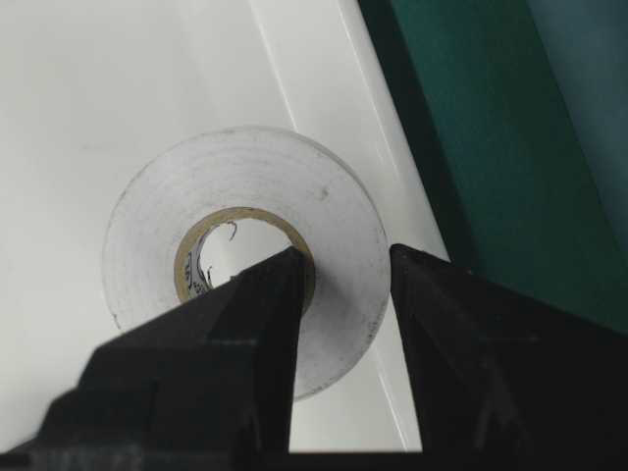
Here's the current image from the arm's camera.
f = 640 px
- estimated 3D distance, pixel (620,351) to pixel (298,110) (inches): 7.3
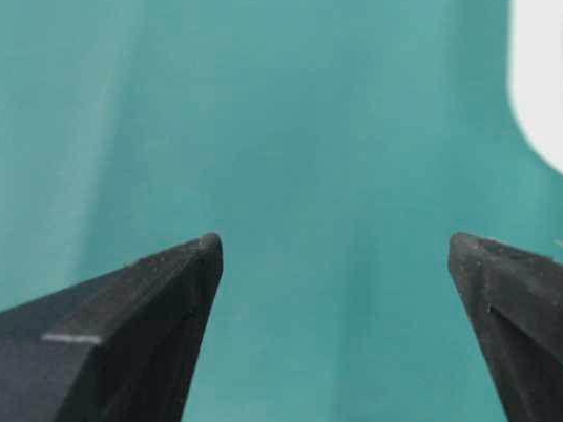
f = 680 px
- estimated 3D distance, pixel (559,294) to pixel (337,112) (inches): 6.8
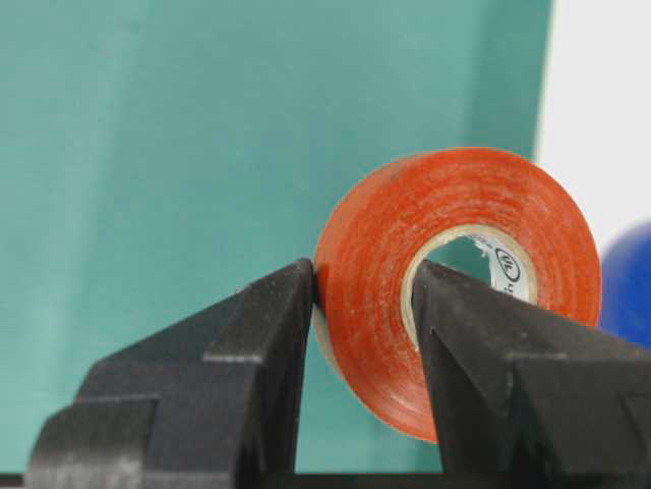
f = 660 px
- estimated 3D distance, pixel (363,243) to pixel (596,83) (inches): 6.7
